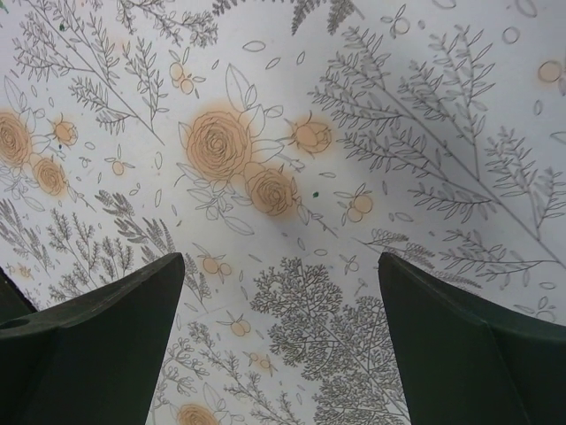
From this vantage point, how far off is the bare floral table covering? About 7.5 inches
